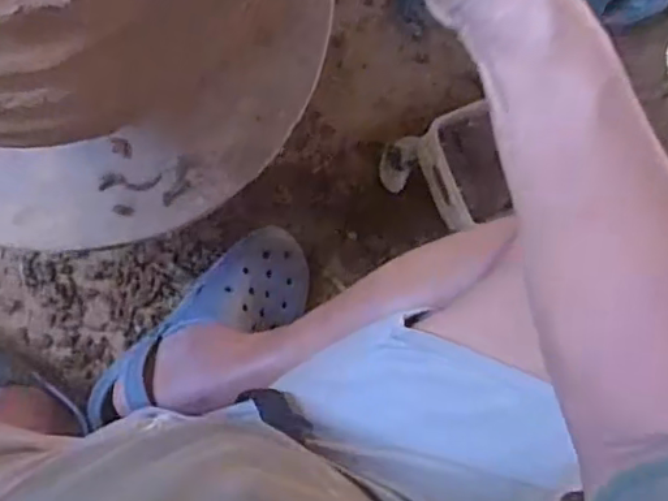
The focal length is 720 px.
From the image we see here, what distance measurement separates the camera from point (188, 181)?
0.539 metres

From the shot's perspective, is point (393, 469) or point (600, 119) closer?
point (600, 119)

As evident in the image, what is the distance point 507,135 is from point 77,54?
203mm

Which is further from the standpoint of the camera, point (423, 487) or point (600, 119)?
point (423, 487)

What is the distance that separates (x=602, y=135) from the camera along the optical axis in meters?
0.334

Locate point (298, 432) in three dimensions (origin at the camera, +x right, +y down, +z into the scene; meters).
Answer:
(-0.028, 0.132, 0.525)

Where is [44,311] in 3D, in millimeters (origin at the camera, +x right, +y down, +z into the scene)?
(-319, 67, 764)

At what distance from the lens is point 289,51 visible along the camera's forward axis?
0.550 m

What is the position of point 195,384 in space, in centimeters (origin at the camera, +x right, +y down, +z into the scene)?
(-12.6, 12.0, 63.9)

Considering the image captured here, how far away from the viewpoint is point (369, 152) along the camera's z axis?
33.17 inches

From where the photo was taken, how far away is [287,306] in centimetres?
77.5

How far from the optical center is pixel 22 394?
690 millimetres

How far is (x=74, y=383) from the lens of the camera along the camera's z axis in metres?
0.773

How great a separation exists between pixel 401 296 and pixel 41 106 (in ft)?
1.137

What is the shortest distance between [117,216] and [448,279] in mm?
258

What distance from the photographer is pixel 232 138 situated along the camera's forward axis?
544 mm

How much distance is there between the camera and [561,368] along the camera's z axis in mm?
383

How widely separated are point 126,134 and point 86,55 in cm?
23.1

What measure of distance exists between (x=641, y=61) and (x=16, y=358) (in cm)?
79.2

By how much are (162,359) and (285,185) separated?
26.3cm
